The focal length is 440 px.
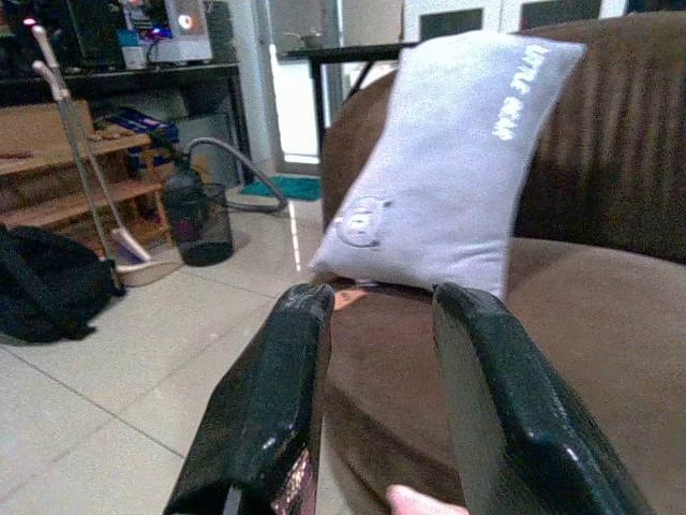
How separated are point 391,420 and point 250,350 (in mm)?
408

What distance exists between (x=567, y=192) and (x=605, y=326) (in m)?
0.315

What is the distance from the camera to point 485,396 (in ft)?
0.220

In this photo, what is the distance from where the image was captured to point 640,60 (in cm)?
68.1

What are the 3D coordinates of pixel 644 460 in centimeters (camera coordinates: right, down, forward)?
(24.3, 16.6, 35.6)

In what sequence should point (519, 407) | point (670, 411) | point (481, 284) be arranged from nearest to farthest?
1. point (519, 407)
2. point (670, 411)
3. point (481, 284)

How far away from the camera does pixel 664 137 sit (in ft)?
2.132

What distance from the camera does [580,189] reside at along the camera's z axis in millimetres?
715

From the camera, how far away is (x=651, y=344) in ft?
1.485

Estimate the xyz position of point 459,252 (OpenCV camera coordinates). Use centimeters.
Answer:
(13.0, -0.7, 51.3)

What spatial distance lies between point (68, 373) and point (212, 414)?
1.254 meters

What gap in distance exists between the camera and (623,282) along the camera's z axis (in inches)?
22.90

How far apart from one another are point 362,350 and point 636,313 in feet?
1.056

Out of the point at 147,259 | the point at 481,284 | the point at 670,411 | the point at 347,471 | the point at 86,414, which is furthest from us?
the point at 147,259

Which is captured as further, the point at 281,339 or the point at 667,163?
the point at 667,163

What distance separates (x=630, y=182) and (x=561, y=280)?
22.9cm

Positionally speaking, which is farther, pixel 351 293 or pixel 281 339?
pixel 351 293

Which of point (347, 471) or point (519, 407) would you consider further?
point (347, 471)

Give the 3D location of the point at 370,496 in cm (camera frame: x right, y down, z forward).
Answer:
(2.9, 32.0, 58.4)

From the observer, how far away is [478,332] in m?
0.074

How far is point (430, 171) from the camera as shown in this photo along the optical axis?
1.794 ft

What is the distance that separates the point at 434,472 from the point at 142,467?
2.125ft

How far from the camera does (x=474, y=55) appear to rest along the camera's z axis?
597mm
